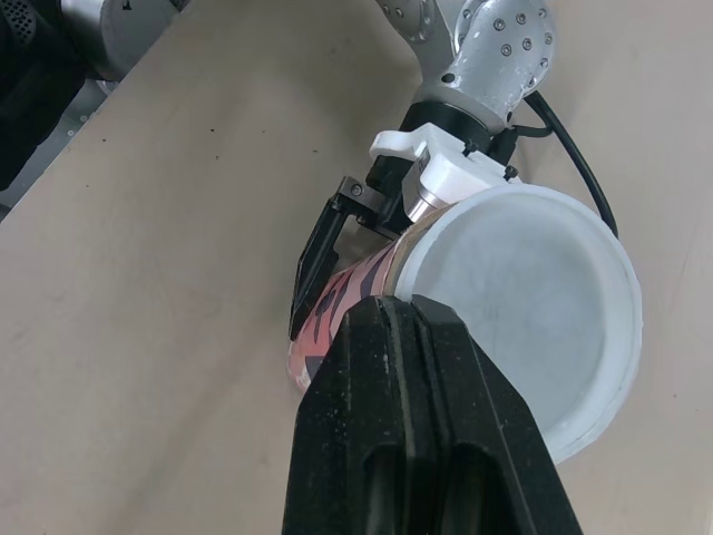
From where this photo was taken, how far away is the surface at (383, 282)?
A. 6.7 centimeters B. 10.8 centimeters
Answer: B
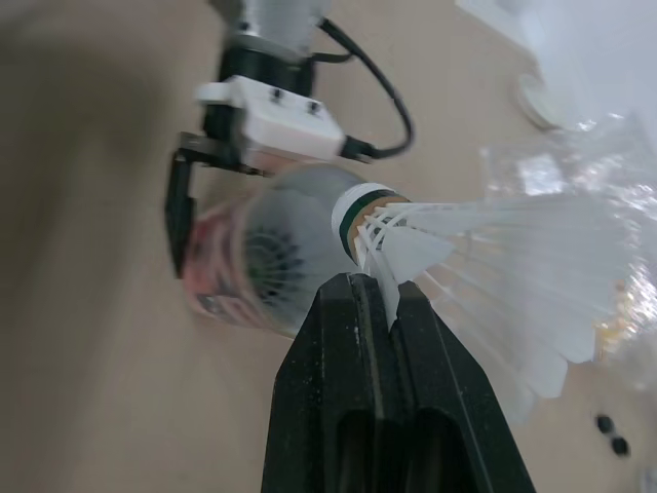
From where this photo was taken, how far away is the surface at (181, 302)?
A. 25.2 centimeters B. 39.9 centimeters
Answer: A
